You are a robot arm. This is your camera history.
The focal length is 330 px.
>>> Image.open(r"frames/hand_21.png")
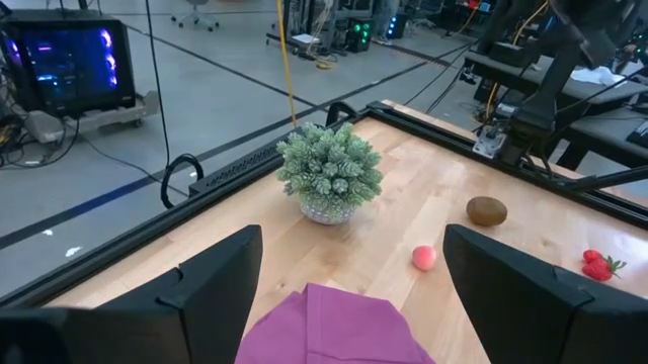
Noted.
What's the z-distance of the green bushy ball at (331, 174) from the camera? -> 0.4 metres
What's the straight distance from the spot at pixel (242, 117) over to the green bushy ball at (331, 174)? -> 2.3 metres
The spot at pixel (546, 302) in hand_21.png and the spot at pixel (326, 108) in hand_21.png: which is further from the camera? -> the spot at pixel (326, 108) in hand_21.png
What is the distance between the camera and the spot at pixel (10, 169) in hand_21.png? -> 1.6 metres
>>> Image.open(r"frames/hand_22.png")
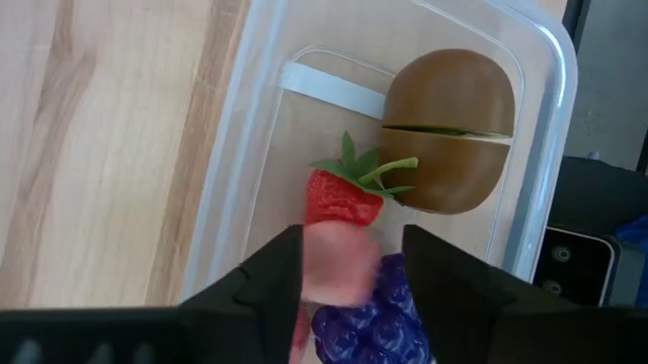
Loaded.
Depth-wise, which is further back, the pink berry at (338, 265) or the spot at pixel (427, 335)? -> the pink berry at (338, 265)
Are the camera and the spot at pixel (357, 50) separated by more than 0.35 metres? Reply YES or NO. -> NO
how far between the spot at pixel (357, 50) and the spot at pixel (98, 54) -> 0.1 metres
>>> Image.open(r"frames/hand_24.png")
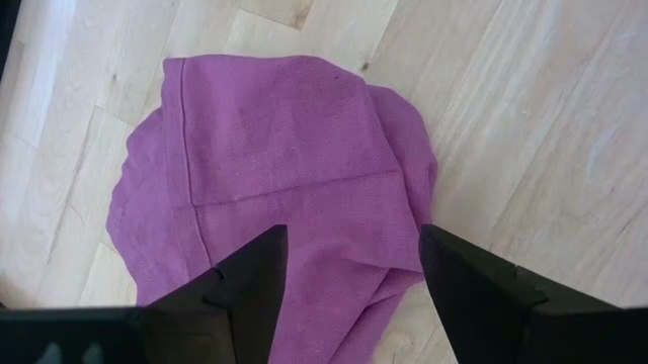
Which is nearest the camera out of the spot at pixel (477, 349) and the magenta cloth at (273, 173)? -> the spot at pixel (477, 349)
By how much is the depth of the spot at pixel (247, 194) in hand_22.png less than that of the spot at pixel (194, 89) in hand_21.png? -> 2.7 metres
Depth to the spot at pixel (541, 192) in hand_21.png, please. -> 0.7 metres
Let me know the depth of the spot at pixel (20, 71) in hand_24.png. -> 0.3 metres
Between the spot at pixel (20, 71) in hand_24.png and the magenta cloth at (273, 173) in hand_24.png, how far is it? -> 0.3 metres
